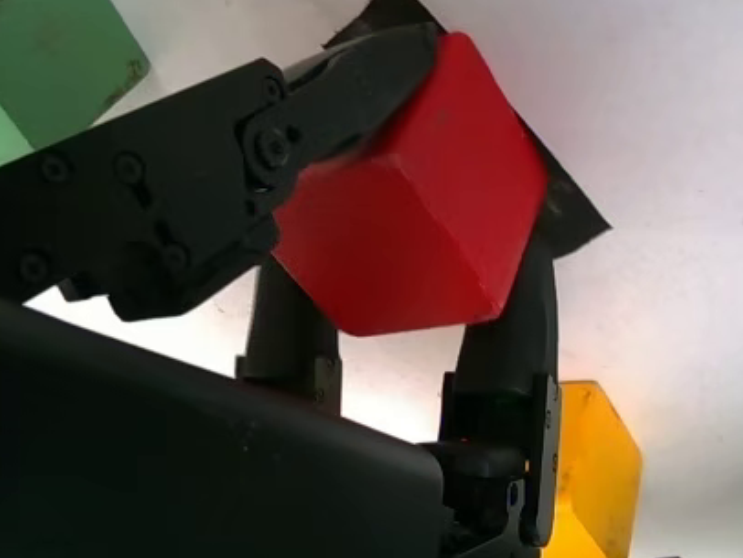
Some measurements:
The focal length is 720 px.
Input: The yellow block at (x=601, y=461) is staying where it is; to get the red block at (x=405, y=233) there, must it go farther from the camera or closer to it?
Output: Farther.
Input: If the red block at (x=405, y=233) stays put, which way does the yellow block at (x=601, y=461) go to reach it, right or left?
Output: Left.
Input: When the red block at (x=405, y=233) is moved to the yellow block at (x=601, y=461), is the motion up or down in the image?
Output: Down.
